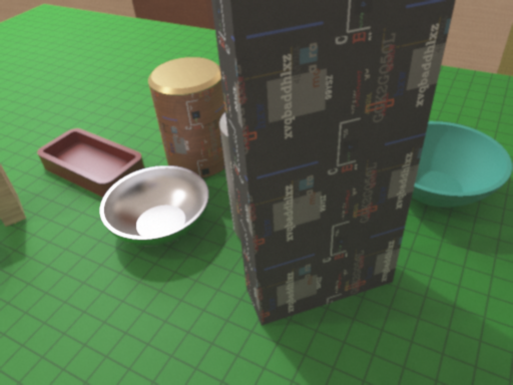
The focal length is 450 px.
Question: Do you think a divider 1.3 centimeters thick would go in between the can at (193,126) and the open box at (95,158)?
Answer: yes

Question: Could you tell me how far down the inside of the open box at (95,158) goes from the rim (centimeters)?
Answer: 1.5

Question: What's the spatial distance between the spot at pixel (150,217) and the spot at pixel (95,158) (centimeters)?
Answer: 12.7

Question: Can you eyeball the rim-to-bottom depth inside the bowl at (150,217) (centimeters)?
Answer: 2.9

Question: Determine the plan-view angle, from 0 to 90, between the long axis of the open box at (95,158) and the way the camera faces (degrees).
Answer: 54

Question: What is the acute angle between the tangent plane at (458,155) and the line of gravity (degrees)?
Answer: 40

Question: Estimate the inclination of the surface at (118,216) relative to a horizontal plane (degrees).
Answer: 43

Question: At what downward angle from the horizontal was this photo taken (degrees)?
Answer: 41

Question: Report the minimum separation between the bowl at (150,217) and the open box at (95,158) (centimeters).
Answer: 2.2

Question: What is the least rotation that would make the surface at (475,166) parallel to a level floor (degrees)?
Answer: 49

